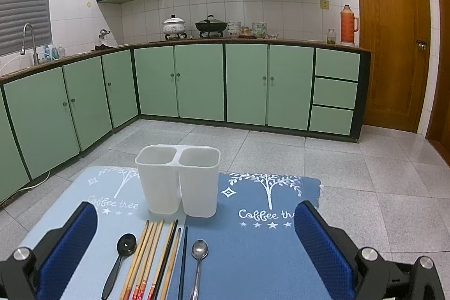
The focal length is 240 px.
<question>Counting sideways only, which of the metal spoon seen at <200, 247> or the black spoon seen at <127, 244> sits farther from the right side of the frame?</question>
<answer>the black spoon</answer>
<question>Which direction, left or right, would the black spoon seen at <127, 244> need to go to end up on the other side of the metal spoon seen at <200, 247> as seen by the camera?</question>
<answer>right</answer>
